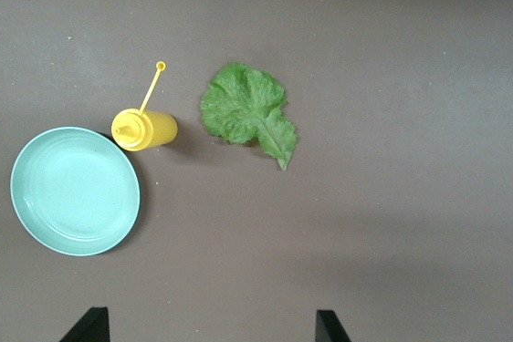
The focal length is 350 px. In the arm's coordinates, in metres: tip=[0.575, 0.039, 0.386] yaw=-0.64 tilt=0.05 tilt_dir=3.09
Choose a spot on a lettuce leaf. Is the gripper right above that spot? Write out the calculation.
Lettuce leaf: pixel (249, 111)
Going straight down, the gripper lands at: (239, 192)
Offset right in the picture ≈ 0.017 m
Offset up in the picture ≈ 0.121 m
Picture right, in the arm's axes = (cos(yaw), sin(yaw)) = (cos(-0.64), sin(-0.64)) = (0.802, -0.597)
Picture up, in the arm's axes = (-sin(yaw), cos(yaw)) = (0.597, 0.802)
Move = offset right × picture right + offset up × picture up = 0.017 × (0.802, -0.597) + 0.121 × (0.597, 0.802) = (0.086, 0.087) m
Goal = tip + move = (0.575, 0.039) + (0.086, 0.087) = (0.661, 0.126) m
Length of the move = √(0.086² + 0.087²) = 0.122 m
Lined up (within 0.02 m)? 0.122 ≥ 0.02, so no
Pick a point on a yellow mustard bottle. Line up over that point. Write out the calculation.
Yellow mustard bottle: pixel (142, 128)
Going straight down, the gripper lands at: (239, 192)
Offset right in the picture ≈ -0.100 m
Offset up in the picture ≈ 0.095 m
Picture right, in the arm's axes = (cos(yaw), sin(yaw)) = (cos(-0.64), sin(-0.64)) = (0.802, -0.597)
Picture up, in the arm's axes = (-sin(yaw), cos(yaw)) = (0.597, 0.802)
Move = offset right × picture right + offset up × picture up = -0.100 × (0.802, -0.597) + 0.095 × (0.597, 0.802) = (-0.023, 0.136) m
Goal = tip + move = (0.575, 0.039) + (-0.023, 0.136) = (0.552, 0.175) m
Length of the move = √((-0.023)² + 0.136²) = 0.138 m
Lined up to begin with (within 0.02 m)? 0.138 ≥ 0.02, so no
